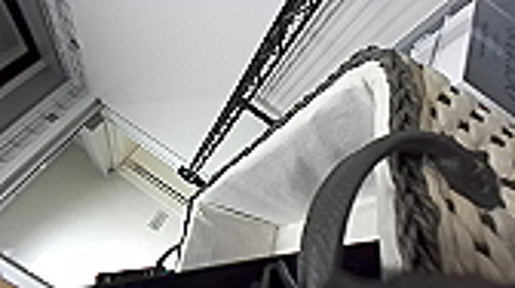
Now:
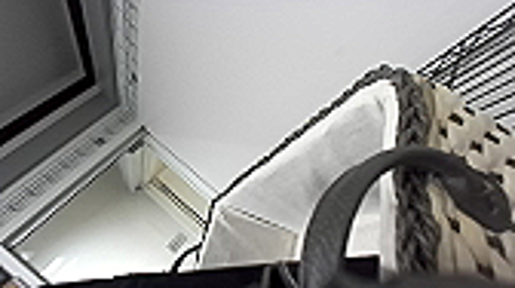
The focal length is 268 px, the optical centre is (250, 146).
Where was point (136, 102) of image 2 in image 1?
[84, 73]
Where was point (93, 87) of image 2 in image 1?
[38, 62]
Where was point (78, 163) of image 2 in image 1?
[29, 141]
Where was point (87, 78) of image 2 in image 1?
[30, 53]
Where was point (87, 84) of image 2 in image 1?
[31, 59]
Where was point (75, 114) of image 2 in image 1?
[21, 91]
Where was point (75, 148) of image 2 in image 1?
[25, 125]
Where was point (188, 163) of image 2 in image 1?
[150, 133]
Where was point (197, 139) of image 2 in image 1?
[151, 102]
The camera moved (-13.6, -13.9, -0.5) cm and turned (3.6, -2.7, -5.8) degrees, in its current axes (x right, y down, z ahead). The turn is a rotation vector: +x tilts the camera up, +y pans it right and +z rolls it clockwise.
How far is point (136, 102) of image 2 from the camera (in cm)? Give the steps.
In image 1: (84, 73)
Lens distortion: small
Without the rotation = (84, 73) rotated by (-3.6, 2.7, 5.8) degrees = (110, 77)
Disparity in x = 110 - 136 = -26 px
Pixels from centre = 110 - 250 = -140 px
Depth = (focal length * move right - pixels from centre * move ahead) / disparity = (268 * (-13.6) - (-140) * (-0.5)) / (-26) = (-3644.8 - 70) / (-26) = -3714.8 / (-26) = 142.9 cm
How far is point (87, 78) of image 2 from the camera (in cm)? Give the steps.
In image 1: (30, 53)
Lens distortion: small
Without the rotation = (30, 53) rotated by (-3.6, 2.7, 5.8) degrees = (64, 55)
Disparity in x = 64 - 87 = -23 px
Pixels from centre = 64 - 250 = -186 px
Depth = (focal length * move right - pixels from centre * move ahead) / disparity = (268 * (-13.6) - (-186) * (-0.5)) / (-23) = (-3644.8 - 93) / (-23) = -3737.8 / (-23) = 162.5 cm
